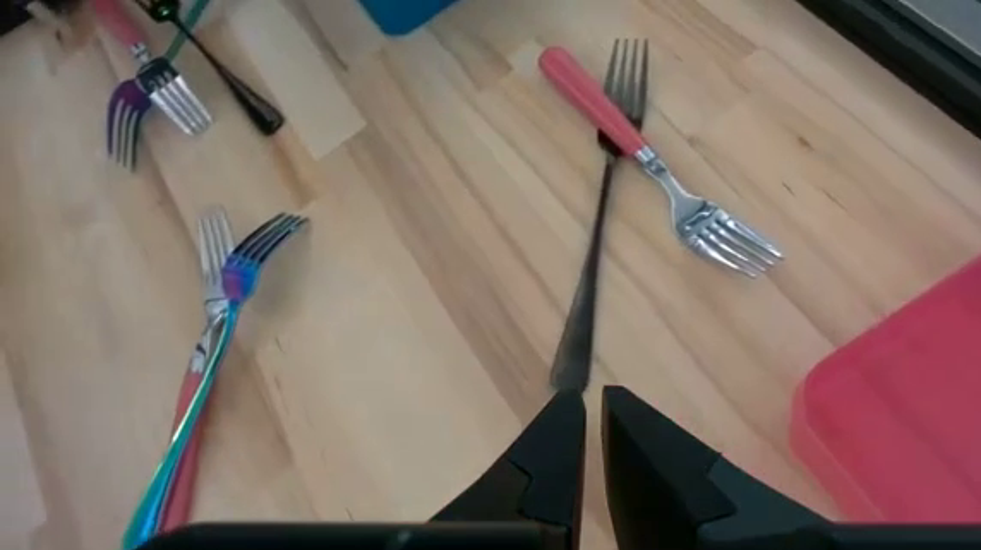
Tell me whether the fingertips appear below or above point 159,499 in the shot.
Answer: above
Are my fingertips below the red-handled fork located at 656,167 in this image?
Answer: yes
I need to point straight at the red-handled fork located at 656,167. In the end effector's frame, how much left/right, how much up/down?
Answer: right by 2.0 in, up by 0.9 in
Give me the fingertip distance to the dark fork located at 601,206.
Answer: 8.4 in
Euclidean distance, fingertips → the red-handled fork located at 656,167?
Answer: 8.9 in
